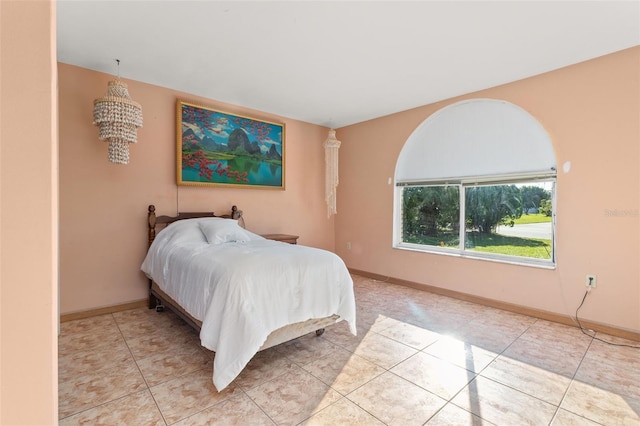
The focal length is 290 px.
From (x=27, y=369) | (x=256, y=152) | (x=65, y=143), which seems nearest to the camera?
(x=27, y=369)

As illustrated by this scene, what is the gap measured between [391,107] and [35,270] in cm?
411

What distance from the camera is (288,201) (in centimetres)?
464

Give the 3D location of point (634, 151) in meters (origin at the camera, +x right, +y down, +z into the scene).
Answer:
(2.75, -0.54, 2.55)

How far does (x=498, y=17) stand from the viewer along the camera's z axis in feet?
7.04

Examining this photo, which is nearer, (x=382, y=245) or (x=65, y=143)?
(x=65, y=143)

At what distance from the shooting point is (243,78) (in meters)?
3.21

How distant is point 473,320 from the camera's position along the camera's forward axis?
9.84 ft

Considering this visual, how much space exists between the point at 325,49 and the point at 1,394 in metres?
2.80

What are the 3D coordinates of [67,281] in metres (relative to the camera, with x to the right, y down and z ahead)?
(-2.52, 0.68, 2.91)

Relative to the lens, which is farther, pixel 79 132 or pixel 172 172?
pixel 172 172

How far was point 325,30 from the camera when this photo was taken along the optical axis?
2.32 meters

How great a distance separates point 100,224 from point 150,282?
0.81m

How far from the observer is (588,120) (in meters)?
2.77

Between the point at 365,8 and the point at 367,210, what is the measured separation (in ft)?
10.1

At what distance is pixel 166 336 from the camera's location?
2574 millimetres

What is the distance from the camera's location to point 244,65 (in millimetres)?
2916

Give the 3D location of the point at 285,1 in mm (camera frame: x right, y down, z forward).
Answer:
(-235, -1443, 1990)

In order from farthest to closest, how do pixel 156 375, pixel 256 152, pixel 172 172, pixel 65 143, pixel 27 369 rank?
pixel 256 152 → pixel 172 172 → pixel 65 143 → pixel 156 375 → pixel 27 369

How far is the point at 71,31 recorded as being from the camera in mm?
2357

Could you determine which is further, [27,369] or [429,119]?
[429,119]

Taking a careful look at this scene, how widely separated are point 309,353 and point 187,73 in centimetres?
301

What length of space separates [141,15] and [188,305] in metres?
2.19
